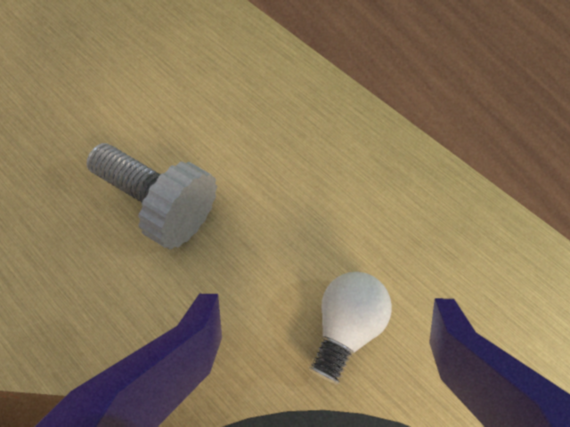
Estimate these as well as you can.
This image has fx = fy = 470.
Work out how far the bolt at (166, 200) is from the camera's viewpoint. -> 0.192 metres
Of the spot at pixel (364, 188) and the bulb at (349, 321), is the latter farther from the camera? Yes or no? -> No
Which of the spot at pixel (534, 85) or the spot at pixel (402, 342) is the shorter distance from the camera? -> The spot at pixel (402, 342)
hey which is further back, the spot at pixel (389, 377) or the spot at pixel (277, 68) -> The spot at pixel (277, 68)
